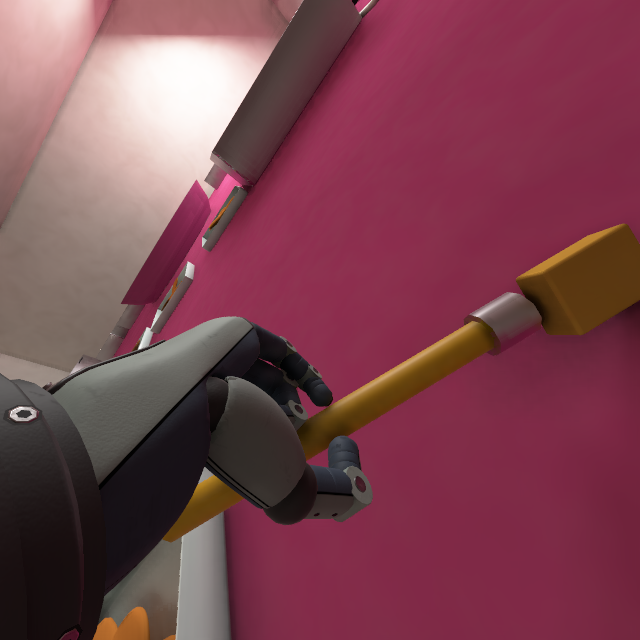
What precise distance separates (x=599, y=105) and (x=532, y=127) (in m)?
0.045

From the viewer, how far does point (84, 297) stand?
433.1cm

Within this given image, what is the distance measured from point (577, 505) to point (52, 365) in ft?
21.099

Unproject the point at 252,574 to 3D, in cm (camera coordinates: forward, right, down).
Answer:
(25.3, -6.2, 23.4)

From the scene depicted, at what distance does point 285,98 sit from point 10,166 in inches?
157.30

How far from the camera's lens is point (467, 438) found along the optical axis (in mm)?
174

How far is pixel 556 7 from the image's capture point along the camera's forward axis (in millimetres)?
295

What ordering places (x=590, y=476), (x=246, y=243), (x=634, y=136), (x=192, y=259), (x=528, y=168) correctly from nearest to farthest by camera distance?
(x=590, y=476)
(x=634, y=136)
(x=528, y=168)
(x=246, y=243)
(x=192, y=259)

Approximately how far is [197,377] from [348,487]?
0.067 meters

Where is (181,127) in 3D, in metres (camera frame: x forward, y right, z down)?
(3.862, -1.946, -2.705)

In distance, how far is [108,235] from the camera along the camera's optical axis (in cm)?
409.9

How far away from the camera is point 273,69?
1156 millimetres

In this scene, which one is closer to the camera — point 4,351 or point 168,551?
point 168,551

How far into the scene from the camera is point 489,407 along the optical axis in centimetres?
17.2

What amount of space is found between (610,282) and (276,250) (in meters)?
0.571

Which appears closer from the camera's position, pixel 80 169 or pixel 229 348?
pixel 229 348

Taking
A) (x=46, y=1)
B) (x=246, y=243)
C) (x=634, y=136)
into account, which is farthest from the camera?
(x=46, y=1)

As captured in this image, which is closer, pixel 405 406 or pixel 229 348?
pixel 229 348

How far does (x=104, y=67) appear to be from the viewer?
3369 millimetres

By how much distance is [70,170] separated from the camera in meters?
3.654

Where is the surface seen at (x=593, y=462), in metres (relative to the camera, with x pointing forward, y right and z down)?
(0.130, 0.130, 0.068)

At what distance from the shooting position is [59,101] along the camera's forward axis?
3.311 meters

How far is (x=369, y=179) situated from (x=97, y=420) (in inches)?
18.73
